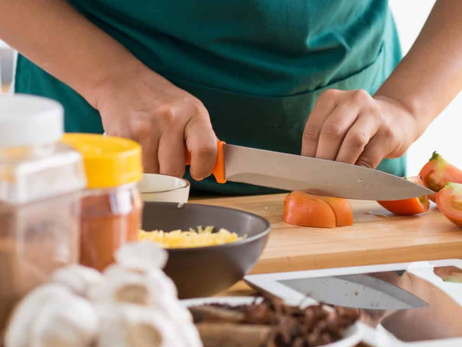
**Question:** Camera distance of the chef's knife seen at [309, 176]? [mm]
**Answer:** 1280 millimeters

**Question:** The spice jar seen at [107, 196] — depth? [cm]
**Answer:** 89.8 centimeters

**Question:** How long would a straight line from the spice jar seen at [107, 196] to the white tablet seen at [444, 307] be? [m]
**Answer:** 0.265 meters

